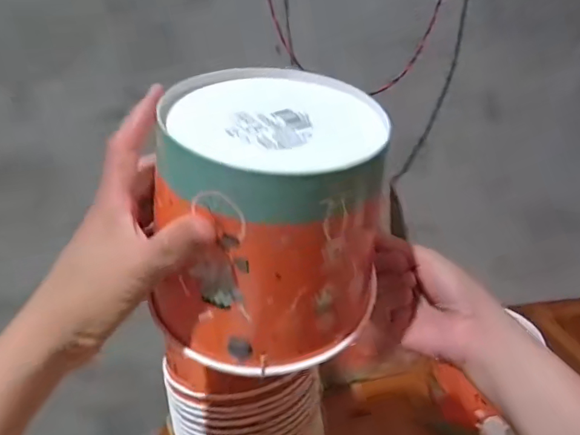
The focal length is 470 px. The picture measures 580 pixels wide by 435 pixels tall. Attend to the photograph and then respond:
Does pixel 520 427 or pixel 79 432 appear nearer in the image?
pixel 520 427

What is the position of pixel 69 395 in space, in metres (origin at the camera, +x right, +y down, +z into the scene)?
(-0.495, 0.401, 1.103)

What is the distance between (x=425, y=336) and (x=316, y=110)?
0.594 feet

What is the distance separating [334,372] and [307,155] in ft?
1.929

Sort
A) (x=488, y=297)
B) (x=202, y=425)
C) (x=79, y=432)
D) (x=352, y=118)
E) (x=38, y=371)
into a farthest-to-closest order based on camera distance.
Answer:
(x=79, y=432)
(x=202, y=425)
(x=488, y=297)
(x=352, y=118)
(x=38, y=371)

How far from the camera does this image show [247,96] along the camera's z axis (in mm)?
298

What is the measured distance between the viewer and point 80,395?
1.115 m

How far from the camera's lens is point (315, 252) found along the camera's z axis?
24.8 centimetres

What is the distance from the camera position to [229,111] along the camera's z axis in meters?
0.285

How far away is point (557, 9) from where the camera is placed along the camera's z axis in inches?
31.29

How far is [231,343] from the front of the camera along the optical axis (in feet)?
0.913

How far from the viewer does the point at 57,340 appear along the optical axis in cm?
24.7

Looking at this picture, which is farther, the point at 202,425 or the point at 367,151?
the point at 202,425

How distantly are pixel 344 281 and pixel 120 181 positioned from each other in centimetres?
14.2

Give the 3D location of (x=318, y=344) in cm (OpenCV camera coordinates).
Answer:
(1.9, 7.8, 29.0)

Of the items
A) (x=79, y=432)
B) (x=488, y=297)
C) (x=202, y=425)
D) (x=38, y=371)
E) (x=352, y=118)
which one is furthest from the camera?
(x=79, y=432)

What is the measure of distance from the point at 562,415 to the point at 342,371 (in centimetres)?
50.0

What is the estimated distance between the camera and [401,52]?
832 mm

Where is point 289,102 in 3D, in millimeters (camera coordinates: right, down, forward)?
(0, -74, 297)

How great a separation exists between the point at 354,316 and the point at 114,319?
0.145 meters

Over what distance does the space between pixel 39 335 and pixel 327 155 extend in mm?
173

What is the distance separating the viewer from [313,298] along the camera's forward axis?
0.268 metres

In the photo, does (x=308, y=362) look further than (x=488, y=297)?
No
